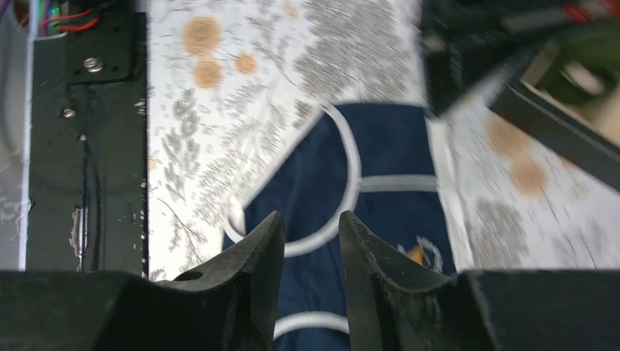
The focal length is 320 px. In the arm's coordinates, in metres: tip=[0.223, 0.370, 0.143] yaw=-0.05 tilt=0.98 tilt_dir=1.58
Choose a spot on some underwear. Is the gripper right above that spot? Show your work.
Underwear: pixel (356, 167)
Where the gripper would land: (326, 215)
Offset right in the picture: about 0.028 m
Offset up in the picture: about 0.042 m
Picture right, in the arm's axes = (cos(yaw), sin(yaw)) = (cos(-0.05), sin(-0.05)) = (0.999, -0.050)
Picture up, in the arm's axes = (-sin(yaw), cos(yaw)) = (0.050, 0.999)
Move = offset right * picture right + offset up * picture up = 0.028 * (0.999, -0.050) + 0.042 * (0.050, 0.999) = (0.030, 0.041) m
Target = tip + move = (0.223, 0.370) + (0.030, 0.041) = (0.253, 0.411) m
Length of the move = sqrt(0.030^2 + 0.041^2) = 0.051 m
Lined up (within 0.02 m)? 0.051 >= 0.02, so no
